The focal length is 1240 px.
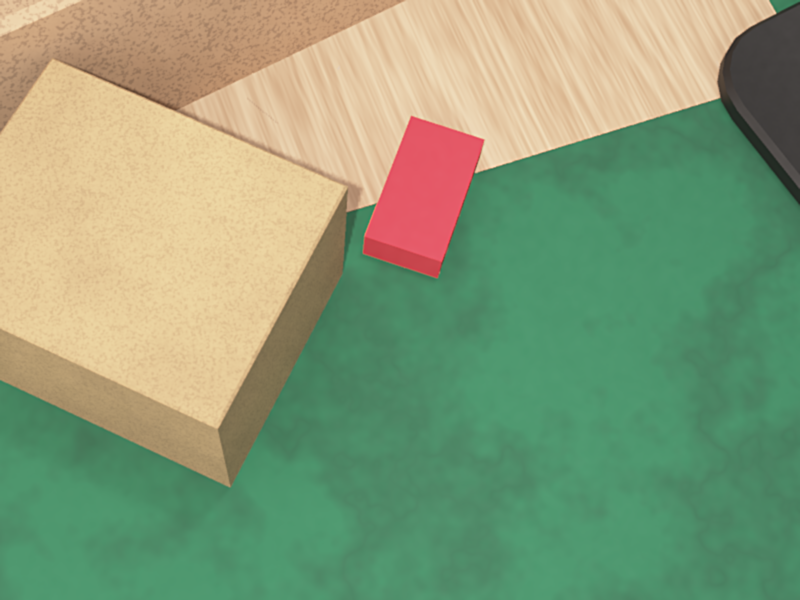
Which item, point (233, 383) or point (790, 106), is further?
point (790, 106)

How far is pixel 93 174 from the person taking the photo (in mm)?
341

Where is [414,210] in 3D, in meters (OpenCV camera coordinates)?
(0.005, -0.029, 0.397)

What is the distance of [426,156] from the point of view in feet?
1.33

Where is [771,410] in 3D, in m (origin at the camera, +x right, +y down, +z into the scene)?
(0.118, 0.035, 0.393)

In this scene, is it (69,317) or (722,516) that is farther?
(722,516)

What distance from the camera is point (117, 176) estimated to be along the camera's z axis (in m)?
0.34

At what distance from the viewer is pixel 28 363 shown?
34.3 centimetres

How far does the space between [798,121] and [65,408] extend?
0.26 meters

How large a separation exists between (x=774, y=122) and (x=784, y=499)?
0.424 ft

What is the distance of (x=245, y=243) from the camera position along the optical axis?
1.102ft

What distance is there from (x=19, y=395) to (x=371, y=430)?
0.11 m

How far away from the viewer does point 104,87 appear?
0.35m

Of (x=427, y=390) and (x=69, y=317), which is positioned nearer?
(x=69, y=317)

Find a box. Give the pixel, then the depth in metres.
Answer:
(157, 268), 0.331 metres

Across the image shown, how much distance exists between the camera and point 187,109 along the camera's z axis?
42.1 cm

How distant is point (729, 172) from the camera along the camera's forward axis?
426mm

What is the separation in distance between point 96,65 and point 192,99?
5.1 cm
